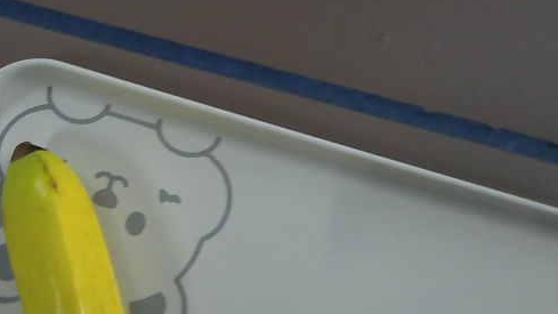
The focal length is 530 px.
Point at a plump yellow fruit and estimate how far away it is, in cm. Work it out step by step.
Position in the image: (55, 243)
Opposite edges: (11, 266), (105, 245)
Apparent size = √((105 - 11)² + (266 - 245)²) = 96 px
True size ≈ 3.8 cm
Depth = focal length × true size / apparent size = 530 × 3.8 / 96 = 21.0 cm
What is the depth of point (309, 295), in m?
0.239
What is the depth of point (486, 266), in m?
0.238
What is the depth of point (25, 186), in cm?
21.7
